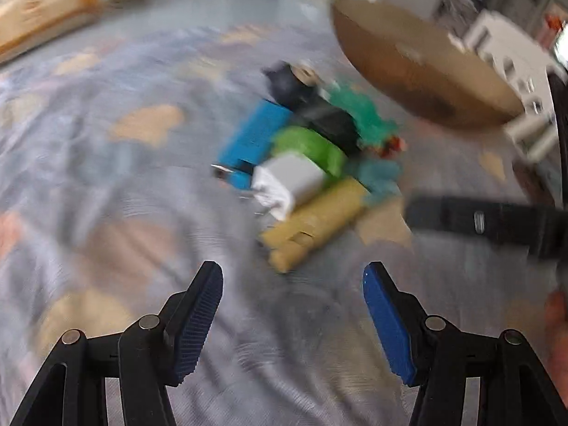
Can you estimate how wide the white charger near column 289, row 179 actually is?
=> 3.9 centimeters
